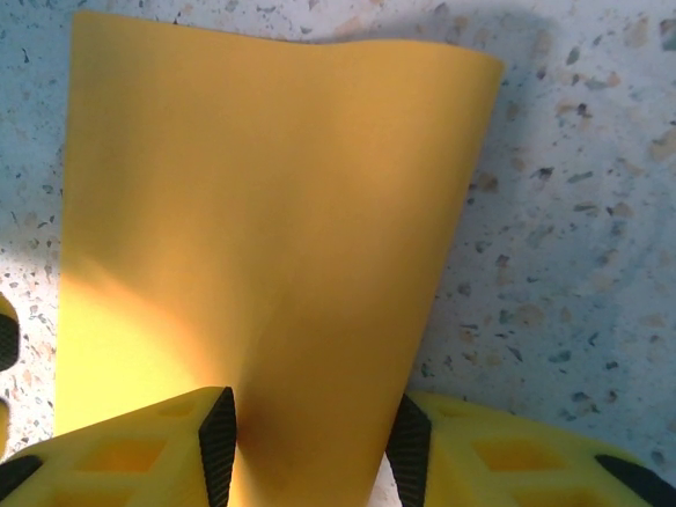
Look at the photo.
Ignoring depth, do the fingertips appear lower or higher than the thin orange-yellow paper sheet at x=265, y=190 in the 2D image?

Lower.

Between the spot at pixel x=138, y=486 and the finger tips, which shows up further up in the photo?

The finger tips.

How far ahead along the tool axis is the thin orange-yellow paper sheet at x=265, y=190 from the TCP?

Approximately 0.016 meters.

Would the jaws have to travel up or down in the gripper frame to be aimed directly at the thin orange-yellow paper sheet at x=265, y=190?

Up.

